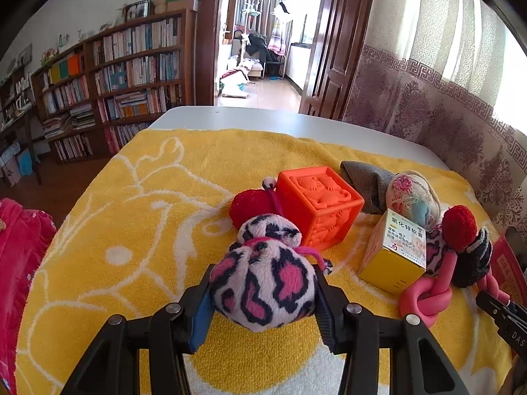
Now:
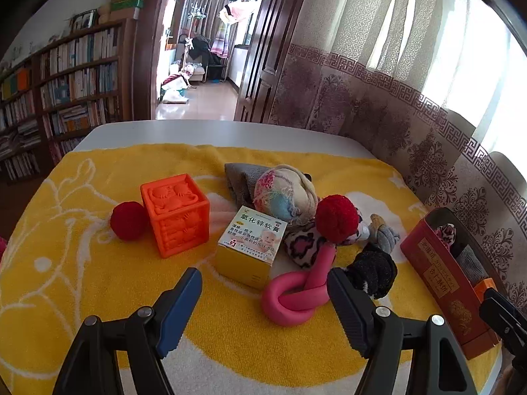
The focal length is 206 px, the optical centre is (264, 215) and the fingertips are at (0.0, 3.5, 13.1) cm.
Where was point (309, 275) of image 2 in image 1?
[435, 282]
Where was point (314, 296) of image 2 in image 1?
[439, 302]
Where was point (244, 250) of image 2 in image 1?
[405, 255]
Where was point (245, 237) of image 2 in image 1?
[402, 241]
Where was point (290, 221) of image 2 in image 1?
[424, 228]
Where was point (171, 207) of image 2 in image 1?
[329, 203]
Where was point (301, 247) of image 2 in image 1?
[429, 254]
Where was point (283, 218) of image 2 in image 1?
[420, 224]
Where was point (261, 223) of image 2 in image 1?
[409, 228]
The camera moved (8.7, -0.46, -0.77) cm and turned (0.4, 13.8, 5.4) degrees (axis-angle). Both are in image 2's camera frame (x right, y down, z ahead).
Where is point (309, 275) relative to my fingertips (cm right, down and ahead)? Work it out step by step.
In image 1: (435, 282)
Lens distortion: too large to triangulate
Estimated depth ≈ 17.1 cm
Right of the camera ≈ 4.0 cm
Down from the camera ≈ 5.2 cm
Offset = (right, down, depth) - fingertips = (4.0, 5.2, 17.1) - (0.0, 3.5, 13.1) = (4.0, 1.7, 4.0) cm
Would the fingertips close on that exact spot? no
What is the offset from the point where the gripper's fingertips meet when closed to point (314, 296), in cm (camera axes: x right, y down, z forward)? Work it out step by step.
In image 1: (439, 302)
Lens distortion: too large to triangulate
Estimated depth ≈ 15.6 cm
Right of the camera ≈ 4.1 cm
Down from the camera ≈ 6.6 cm
Offset = (right, down, depth) - fingertips = (4.1, 6.6, 15.6) - (0.0, 3.5, 13.1) = (4.1, 3.1, 2.5) cm
Would the fingertips close on that exact spot? no
